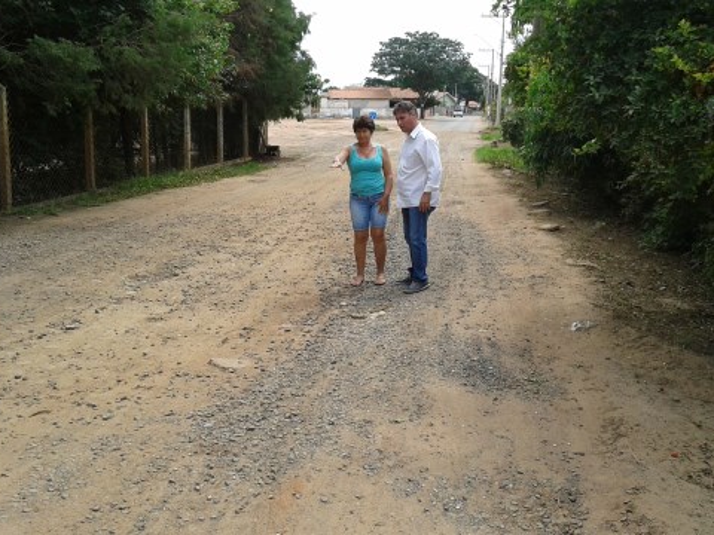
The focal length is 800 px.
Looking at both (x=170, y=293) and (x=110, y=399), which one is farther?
(x=170, y=293)

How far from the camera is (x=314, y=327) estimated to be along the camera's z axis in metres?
6.39

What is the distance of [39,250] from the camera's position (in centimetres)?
942

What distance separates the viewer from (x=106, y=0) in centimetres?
1283

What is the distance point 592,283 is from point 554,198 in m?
6.89

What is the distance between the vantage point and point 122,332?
6214 mm

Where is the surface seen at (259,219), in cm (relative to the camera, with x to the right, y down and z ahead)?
(-148, -74, 1224)

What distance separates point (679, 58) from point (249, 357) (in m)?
3.45

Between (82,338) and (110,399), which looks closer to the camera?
(110,399)

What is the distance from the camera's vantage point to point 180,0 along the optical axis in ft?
48.4

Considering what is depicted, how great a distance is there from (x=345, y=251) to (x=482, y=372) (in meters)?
4.32

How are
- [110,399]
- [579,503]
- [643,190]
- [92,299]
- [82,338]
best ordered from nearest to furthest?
[579,503] < [110,399] < [82,338] < [92,299] < [643,190]

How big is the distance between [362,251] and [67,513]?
4.44m

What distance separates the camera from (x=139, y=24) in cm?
1326

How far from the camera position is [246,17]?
73.8ft

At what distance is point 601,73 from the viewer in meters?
5.93

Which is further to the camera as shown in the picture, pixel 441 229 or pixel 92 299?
pixel 441 229

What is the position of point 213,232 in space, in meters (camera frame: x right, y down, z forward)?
(-1.93, -0.47, 10.84)

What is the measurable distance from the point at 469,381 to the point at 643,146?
2.25 meters

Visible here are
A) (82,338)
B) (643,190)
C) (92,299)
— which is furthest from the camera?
(643,190)

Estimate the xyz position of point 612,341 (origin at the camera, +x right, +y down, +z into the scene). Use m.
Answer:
(1.97, 0.57, 6.13)

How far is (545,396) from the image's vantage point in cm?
504

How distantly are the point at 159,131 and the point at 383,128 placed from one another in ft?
137
